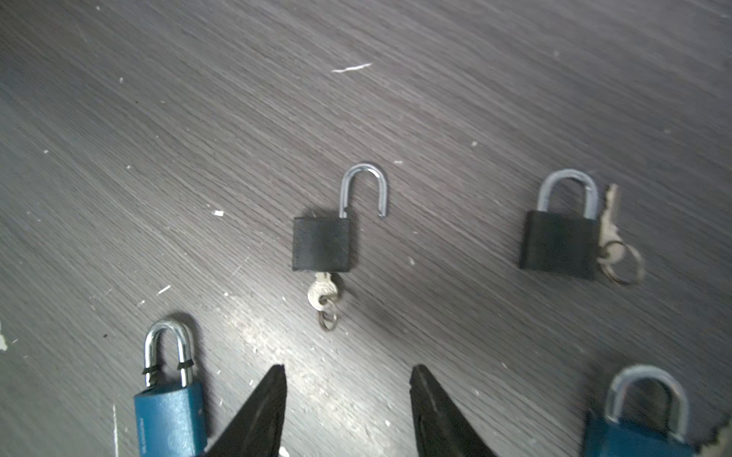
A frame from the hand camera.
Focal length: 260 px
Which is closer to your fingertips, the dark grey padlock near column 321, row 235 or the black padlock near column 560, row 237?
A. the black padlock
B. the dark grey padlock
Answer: B
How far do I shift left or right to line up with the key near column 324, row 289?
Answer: left by 13 mm
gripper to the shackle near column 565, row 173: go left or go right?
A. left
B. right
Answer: B
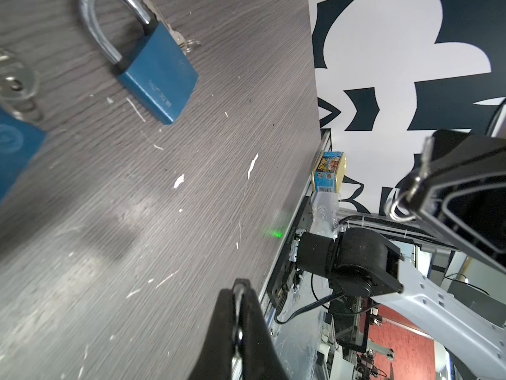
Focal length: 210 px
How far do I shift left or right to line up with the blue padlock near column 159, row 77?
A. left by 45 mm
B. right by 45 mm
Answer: A
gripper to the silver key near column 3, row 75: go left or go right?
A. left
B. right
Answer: A
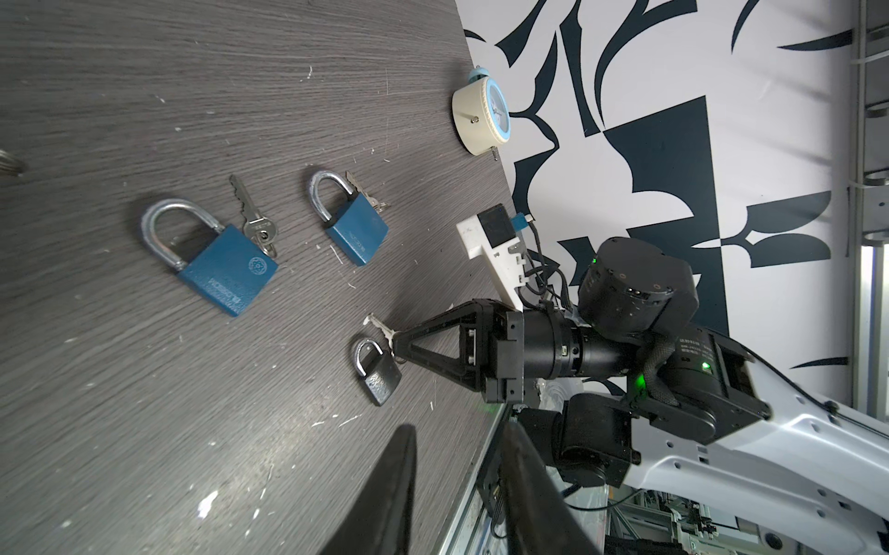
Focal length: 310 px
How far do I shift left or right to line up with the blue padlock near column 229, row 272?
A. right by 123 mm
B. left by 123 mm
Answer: B
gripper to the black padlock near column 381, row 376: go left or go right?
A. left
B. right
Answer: A
